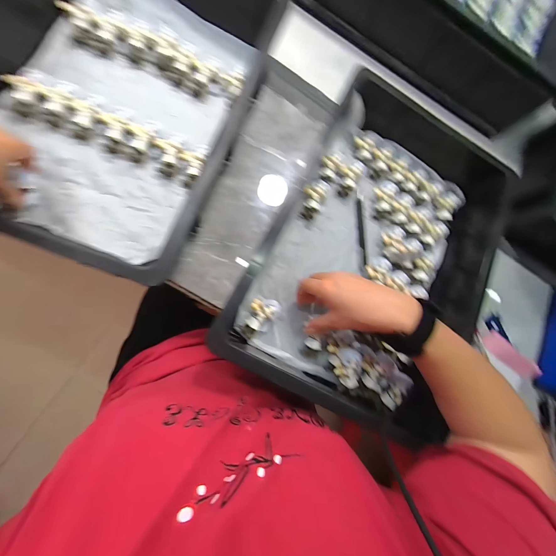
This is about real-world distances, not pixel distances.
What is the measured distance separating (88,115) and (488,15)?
72.6cm

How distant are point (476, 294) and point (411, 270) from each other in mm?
91

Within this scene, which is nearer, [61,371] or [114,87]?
[114,87]

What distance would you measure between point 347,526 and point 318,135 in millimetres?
485

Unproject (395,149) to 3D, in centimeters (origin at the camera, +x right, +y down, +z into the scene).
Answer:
(20.3, -22.3, 41.3)

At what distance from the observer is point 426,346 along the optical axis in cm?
24.2

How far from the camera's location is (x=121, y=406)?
0.251 meters

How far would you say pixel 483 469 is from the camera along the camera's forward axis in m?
0.215

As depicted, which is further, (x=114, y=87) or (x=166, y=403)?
(x=114, y=87)

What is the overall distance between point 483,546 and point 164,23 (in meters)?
0.701

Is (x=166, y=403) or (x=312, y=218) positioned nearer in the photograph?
(x=166, y=403)

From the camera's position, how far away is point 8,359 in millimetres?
685

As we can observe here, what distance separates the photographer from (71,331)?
2.632 ft

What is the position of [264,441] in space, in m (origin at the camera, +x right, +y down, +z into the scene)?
(-0.013, 0.152, 0.221)

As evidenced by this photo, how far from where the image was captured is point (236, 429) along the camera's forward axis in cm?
23.2

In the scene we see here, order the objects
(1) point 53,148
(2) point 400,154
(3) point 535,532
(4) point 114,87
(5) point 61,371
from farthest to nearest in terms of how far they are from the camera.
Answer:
(5) point 61,371 → (2) point 400,154 → (4) point 114,87 → (1) point 53,148 → (3) point 535,532

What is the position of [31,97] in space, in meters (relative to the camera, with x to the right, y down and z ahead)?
(-0.310, -0.227, 0.300)

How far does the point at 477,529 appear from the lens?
0.181 meters

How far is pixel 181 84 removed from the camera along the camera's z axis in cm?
36.6

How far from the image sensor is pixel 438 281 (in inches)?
15.81

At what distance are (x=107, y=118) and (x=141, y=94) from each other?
0.077 meters

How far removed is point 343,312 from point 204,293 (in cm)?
19.1

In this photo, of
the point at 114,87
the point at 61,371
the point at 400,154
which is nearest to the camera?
the point at 114,87
